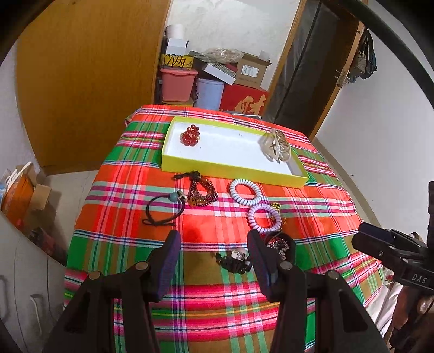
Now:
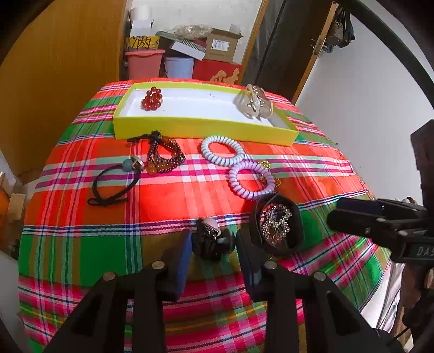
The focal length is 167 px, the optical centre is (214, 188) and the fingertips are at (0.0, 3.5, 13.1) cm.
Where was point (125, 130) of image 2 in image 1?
[171, 165]
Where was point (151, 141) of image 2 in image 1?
[192, 178]
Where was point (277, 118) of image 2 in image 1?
[294, 163]
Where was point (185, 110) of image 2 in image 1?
[218, 149]
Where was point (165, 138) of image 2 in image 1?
[203, 177]
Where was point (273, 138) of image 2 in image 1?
[286, 182]
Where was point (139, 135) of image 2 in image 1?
[182, 172]
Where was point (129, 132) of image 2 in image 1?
[174, 168]
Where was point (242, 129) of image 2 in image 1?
[263, 175]
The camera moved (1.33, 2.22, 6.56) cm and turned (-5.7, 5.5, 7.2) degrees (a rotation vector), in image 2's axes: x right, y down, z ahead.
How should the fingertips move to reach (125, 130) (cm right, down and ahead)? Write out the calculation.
Same point in image 1: (171, 165)
Lens distortion: too large to triangulate
Depth by eye ~ 17.7 cm
Right of the camera ~ -11.2 cm
Down from the camera ~ -7.3 cm
Offset = (right, down, depth) - fingertips = (-11.2, -7.3, 17.7) - (0.0, 3.5, 13.1) = (-11.2, -10.8, 4.6) cm
If I closed now, would that point be between the fingertips? no
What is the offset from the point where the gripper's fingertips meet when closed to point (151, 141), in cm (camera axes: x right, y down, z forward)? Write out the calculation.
Same point in image 1: (192, 178)
Lens distortion: too large to triangulate
Depth by eye ~ 18.4 cm
Right of the camera ~ -7.6 cm
Down from the camera ~ -5.7 cm
Offset = (right, down, depth) - fingertips = (-7.6, -5.7, 18.4) - (0.0, 3.5, 13.1) = (-7.6, -9.2, 5.3) cm
If I closed now, would that point be between the fingertips? no
